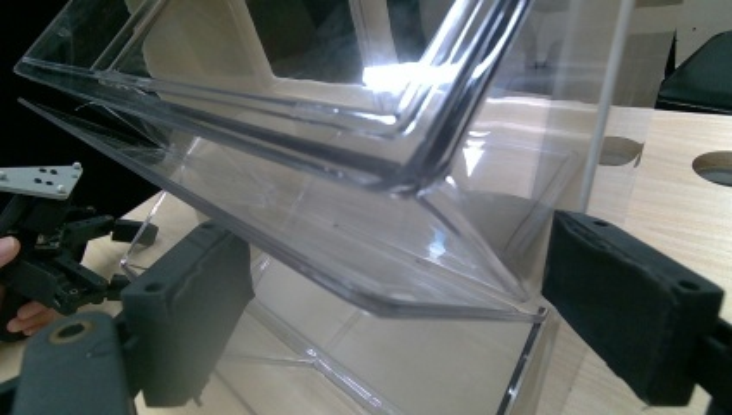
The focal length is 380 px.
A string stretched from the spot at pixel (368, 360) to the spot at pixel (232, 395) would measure 10cm.
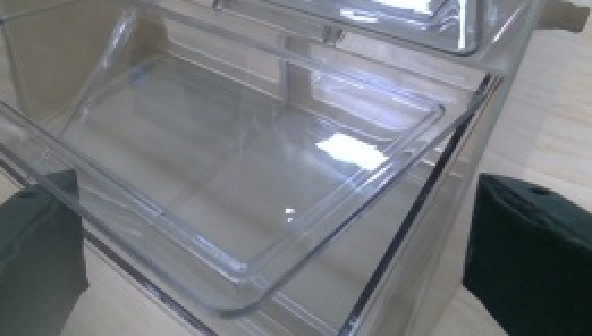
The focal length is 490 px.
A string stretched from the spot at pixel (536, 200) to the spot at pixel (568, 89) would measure 27cm.
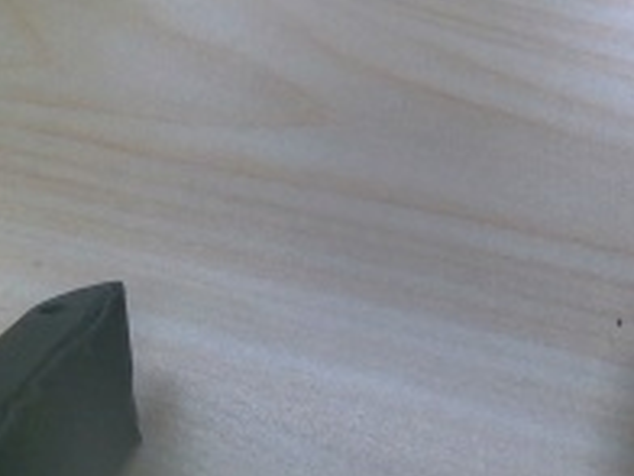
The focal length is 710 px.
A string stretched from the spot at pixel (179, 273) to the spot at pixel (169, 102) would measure 4cm.
